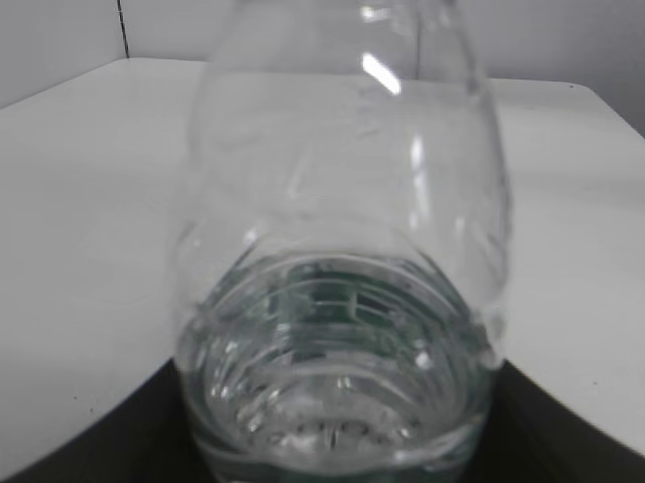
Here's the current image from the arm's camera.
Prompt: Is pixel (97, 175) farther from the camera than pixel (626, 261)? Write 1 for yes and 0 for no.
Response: 1

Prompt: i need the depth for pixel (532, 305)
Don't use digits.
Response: twenty-four centimetres

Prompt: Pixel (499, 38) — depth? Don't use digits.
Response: fifty-seven centimetres

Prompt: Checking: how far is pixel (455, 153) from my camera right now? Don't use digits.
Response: forty centimetres

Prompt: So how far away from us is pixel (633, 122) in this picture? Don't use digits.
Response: fifty-seven centimetres

